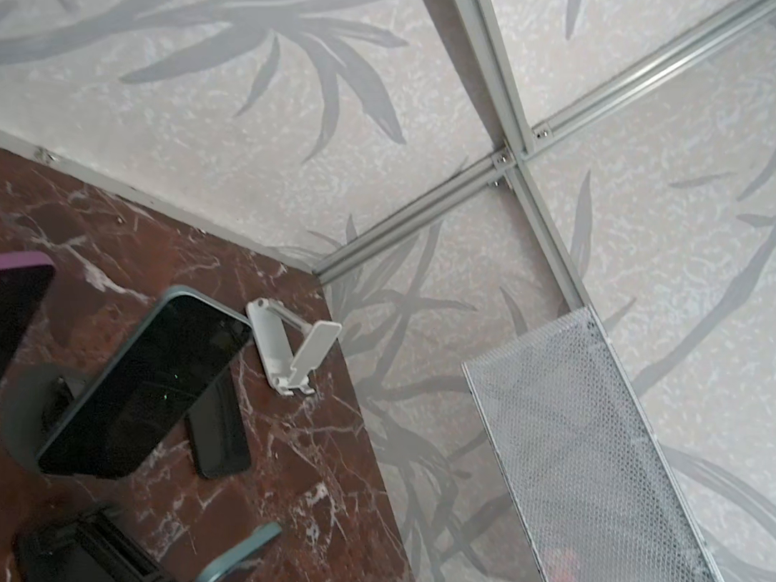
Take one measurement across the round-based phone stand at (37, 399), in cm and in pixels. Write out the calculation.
Real size ≈ 7.1 cm
Edge pixels: (10, 454), (55, 364)
Size in pixels = sqrt((55 - 10)^2 + (454 - 364)^2) = 101 px
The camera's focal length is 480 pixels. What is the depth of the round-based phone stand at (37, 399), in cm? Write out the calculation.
Distance = focal length * real size / size in pixels = 480 * 7.1 / 101 = 33.7 cm
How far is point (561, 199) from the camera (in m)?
0.726
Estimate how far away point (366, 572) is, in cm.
62.4
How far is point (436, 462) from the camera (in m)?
0.785
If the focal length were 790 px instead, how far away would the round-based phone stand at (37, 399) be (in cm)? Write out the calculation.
Distance = focal length * real size / size in pixels = 790 * 7.1 / 101 = 55.5 cm
